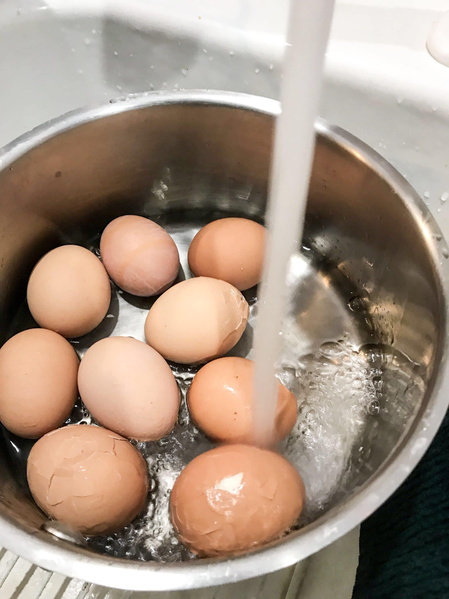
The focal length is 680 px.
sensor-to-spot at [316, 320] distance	37 cm
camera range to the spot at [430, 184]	35 cm
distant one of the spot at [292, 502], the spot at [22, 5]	the spot at [22, 5]
